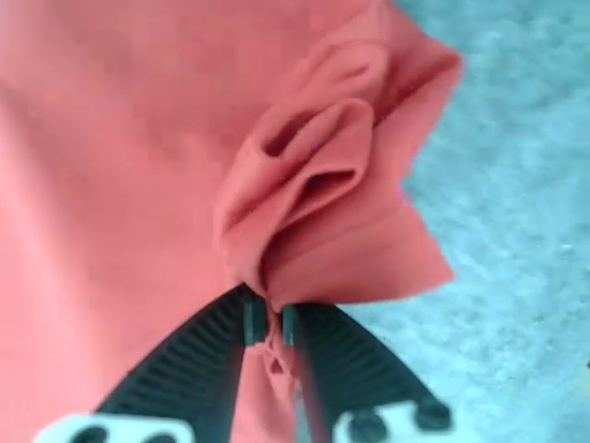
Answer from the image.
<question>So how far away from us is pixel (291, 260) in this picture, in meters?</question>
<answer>Pixel (291, 260) sits about 0.13 m away.</answer>
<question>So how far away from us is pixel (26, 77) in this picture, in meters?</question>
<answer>Pixel (26, 77) sits about 0.13 m away.</answer>
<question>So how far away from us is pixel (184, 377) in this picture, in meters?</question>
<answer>Pixel (184, 377) sits about 0.09 m away.</answer>
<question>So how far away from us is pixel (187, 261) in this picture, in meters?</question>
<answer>Pixel (187, 261) sits about 0.16 m away.</answer>
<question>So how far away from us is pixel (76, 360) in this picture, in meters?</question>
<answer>Pixel (76, 360) sits about 0.17 m away.</answer>
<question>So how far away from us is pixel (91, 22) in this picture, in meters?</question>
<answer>Pixel (91, 22) sits about 0.13 m away.</answer>
